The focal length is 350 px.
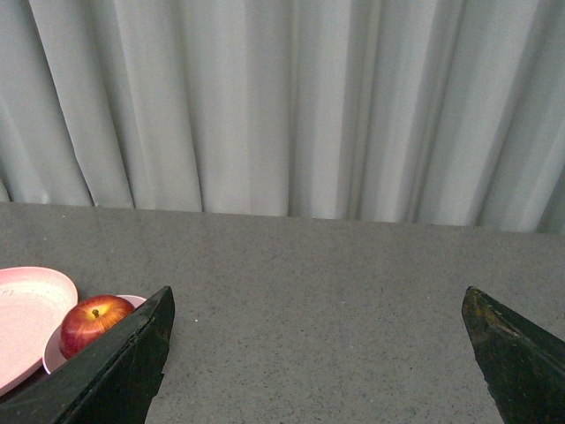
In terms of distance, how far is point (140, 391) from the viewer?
81 millimetres

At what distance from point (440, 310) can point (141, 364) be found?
1.597 feet

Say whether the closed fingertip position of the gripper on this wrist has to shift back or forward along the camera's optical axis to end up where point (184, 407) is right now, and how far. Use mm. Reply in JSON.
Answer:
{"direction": "forward", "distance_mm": 268}

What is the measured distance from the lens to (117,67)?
0.589 meters

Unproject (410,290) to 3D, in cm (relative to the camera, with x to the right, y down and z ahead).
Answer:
(18.9, 11.0, 52.0)

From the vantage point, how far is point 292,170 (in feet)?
2.266

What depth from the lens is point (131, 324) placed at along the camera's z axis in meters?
0.080

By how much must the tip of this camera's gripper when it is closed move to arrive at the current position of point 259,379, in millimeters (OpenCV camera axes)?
(-34, 161, 295)

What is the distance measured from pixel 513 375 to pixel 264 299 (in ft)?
1.436

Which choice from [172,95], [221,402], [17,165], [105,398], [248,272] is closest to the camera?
[105,398]

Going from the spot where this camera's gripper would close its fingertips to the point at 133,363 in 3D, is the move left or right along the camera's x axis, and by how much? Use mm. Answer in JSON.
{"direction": "left", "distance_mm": 41}

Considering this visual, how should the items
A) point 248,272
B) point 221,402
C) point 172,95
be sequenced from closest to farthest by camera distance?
point 221,402, point 248,272, point 172,95

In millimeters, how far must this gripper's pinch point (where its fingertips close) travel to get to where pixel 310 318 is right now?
389

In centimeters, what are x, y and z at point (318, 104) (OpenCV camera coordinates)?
(6.1, -19.4, 61.0)

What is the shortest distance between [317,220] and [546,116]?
16.76 inches

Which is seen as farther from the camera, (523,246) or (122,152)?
(122,152)

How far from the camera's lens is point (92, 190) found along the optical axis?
0.705 m

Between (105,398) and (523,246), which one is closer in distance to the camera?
(105,398)

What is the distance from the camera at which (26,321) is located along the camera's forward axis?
46.6 cm

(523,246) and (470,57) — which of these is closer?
(470,57)

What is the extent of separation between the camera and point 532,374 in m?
0.075

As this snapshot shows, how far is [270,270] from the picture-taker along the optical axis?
55.7 centimetres

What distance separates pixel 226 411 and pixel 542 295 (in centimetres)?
47.5

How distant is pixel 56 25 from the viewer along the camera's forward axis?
533 millimetres

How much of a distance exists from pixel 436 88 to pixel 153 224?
22.47 inches

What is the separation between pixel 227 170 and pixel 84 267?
297 millimetres

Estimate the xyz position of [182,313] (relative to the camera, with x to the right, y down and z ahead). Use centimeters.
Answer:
(-13.8, 13.3, 48.1)
